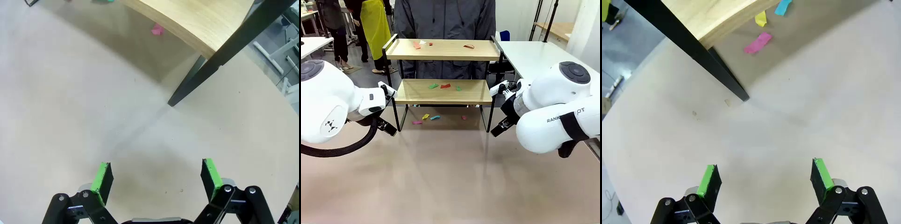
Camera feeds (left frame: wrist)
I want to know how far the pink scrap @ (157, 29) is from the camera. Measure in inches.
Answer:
11.4 inches
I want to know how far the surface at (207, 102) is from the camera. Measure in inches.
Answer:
11.1 inches
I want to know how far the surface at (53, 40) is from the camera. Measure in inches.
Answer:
10.4 inches
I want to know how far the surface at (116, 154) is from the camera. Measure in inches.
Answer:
9.8 inches
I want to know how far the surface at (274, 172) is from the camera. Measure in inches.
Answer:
11.1 inches
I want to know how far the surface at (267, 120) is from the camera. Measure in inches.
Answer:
11.7 inches
